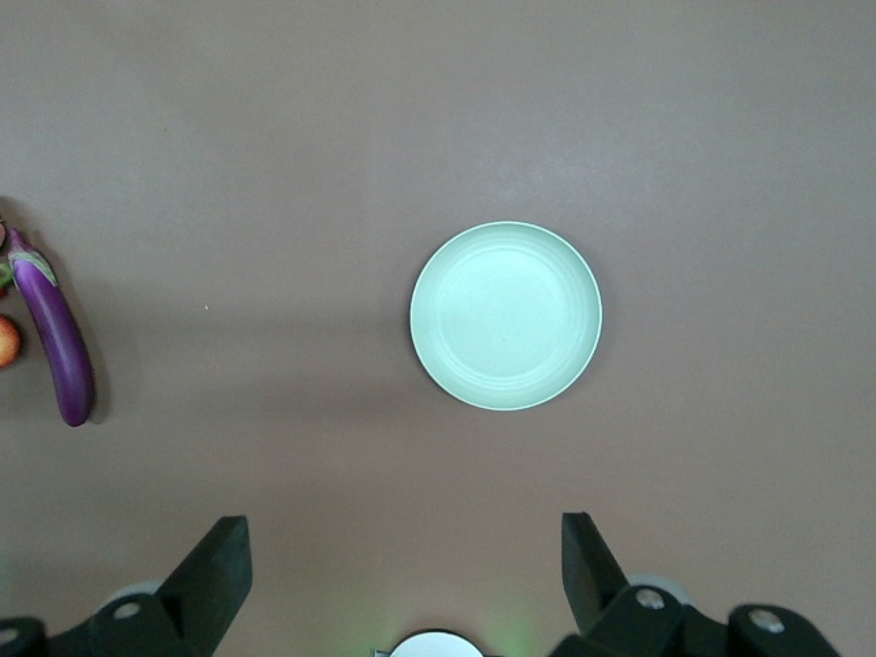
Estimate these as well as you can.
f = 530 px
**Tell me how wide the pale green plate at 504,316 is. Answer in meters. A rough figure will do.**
It's about 0.22 m across.

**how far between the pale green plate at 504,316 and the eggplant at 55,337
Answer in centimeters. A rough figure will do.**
I'd say 54 cm.

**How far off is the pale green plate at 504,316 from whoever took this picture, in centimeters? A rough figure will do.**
It's roughly 63 cm from the lens.

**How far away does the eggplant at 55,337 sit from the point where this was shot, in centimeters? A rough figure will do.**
It's roughly 63 cm from the lens.

